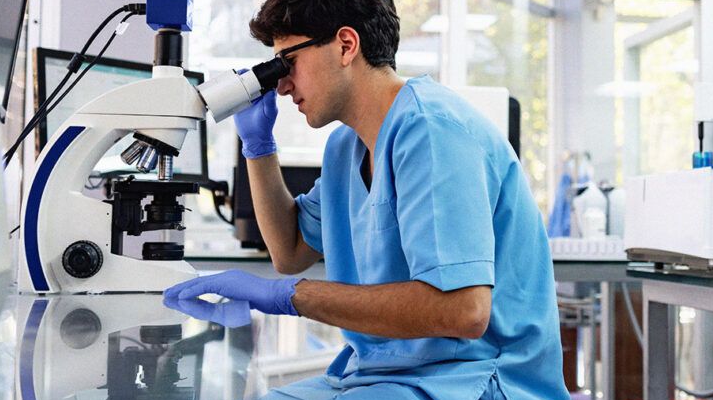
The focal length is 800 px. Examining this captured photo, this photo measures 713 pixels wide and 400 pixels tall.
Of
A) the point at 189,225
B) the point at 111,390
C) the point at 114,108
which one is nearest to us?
the point at 111,390

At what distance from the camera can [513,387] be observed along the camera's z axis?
110 centimetres

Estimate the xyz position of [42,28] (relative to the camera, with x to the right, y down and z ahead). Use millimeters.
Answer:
(-1251, -684, 3213)

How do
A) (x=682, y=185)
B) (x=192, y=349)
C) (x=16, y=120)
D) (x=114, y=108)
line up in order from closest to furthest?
(x=192, y=349) → (x=114, y=108) → (x=682, y=185) → (x=16, y=120)

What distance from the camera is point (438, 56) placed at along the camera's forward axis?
4.11 m

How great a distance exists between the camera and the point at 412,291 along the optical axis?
40.7 inches

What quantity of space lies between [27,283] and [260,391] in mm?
863

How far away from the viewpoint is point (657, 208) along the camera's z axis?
2.23 m

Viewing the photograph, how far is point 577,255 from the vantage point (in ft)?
8.73

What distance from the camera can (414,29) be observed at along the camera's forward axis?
4.12 m

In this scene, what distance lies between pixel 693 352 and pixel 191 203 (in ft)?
8.50

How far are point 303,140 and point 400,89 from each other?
102 inches

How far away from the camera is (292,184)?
262cm

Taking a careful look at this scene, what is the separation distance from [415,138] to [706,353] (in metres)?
3.44

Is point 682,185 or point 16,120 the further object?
point 16,120

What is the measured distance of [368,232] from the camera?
122 cm

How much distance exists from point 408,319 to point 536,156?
11.0 feet

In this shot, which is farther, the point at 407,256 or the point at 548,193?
the point at 548,193

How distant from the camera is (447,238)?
103 centimetres

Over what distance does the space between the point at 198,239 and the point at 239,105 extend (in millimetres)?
2623

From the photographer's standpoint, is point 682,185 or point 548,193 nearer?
point 682,185

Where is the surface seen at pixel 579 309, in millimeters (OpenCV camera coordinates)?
(1088, 534, 3892)

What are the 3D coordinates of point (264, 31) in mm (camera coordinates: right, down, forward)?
(-153, -282, 1336)
